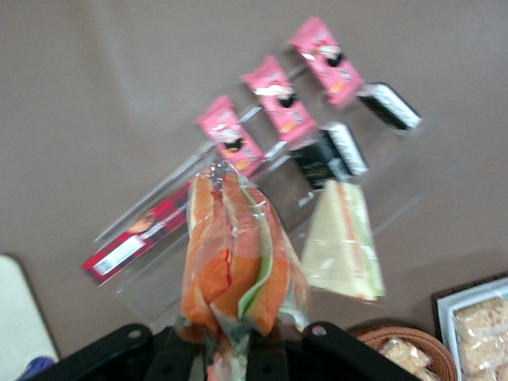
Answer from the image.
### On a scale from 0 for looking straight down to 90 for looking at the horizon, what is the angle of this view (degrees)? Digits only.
12

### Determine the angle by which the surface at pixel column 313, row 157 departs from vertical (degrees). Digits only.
37

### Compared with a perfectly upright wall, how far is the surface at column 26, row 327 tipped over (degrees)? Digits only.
89

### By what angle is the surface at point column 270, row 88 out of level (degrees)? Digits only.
1

